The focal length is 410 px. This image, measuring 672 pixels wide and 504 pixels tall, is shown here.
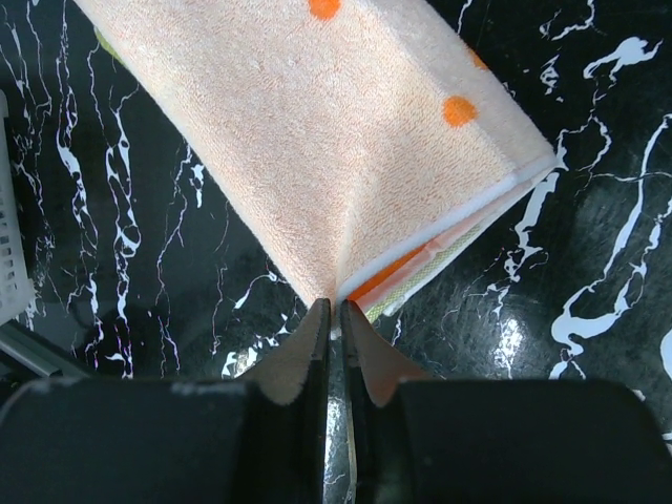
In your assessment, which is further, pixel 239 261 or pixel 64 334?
pixel 64 334

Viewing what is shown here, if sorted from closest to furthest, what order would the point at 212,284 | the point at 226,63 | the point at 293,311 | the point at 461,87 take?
1. the point at 461,87
2. the point at 226,63
3. the point at 293,311
4. the point at 212,284

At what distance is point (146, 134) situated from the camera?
0.862 feet

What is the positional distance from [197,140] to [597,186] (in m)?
0.17

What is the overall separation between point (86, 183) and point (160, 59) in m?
0.17

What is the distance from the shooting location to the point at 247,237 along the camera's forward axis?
9.68 inches

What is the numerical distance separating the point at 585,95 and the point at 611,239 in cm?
5.8

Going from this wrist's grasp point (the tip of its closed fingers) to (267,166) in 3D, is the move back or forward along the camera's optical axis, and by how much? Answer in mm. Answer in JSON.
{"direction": "forward", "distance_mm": 19}

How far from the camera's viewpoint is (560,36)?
0.16 meters

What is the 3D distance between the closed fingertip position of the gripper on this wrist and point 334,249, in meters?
0.02

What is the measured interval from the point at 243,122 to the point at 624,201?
6.18 inches

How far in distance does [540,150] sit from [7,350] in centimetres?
49.9

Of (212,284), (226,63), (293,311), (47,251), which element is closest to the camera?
(226,63)

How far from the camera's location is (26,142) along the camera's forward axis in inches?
12.60

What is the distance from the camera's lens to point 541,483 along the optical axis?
0.03 meters

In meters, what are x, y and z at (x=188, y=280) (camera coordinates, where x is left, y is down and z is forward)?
(0.102, 0.016, 0.276)

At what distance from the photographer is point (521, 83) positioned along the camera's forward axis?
0.17 metres

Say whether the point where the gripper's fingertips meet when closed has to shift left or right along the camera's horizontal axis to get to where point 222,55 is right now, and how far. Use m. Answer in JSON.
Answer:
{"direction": "left", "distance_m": 0.048}

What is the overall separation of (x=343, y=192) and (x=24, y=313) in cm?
38.1

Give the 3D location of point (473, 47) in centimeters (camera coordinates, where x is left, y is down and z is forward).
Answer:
(-5.6, -8.8, 17.1)

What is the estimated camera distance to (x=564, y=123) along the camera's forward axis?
163 mm

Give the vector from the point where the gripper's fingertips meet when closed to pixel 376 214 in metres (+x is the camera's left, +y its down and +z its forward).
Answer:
(-0.015, -0.035, 0.005)

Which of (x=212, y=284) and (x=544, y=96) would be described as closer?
(x=544, y=96)

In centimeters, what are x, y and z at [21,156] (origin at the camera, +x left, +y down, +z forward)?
(25.7, -8.0, 32.7)

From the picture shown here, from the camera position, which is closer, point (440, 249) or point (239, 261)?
point (440, 249)

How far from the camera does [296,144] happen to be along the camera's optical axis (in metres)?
0.17

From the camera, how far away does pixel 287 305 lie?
9.65 inches
